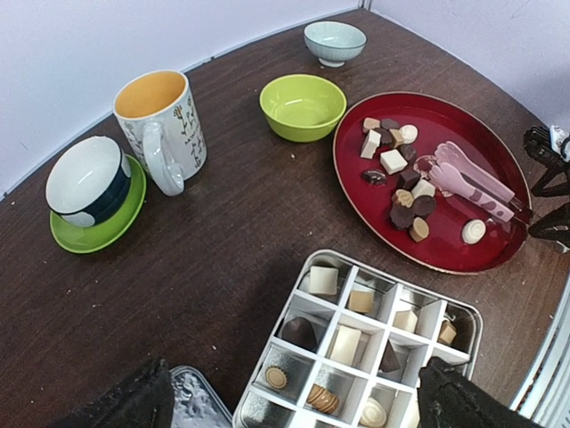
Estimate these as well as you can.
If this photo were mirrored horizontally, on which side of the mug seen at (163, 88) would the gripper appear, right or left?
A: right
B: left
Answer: B
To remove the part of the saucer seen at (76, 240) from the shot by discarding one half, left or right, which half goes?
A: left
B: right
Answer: A
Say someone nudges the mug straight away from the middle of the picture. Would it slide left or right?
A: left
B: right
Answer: A
